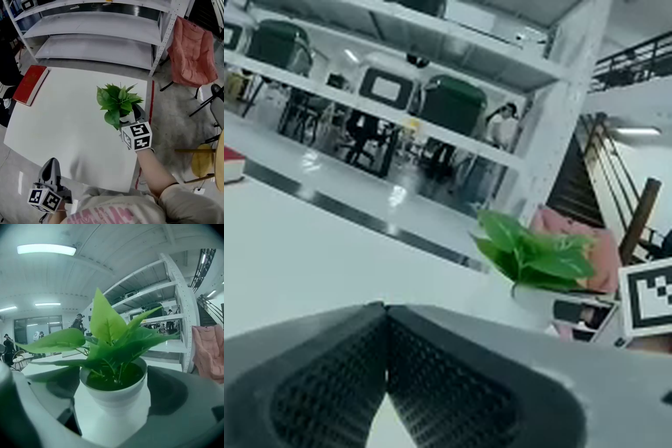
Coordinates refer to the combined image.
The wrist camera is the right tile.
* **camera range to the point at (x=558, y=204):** 4.702 metres
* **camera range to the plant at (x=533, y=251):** 0.391 metres
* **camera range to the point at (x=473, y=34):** 1.097 metres
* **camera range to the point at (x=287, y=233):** 0.435 metres
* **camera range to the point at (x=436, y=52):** 1.479 metres
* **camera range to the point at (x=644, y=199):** 3.856 metres
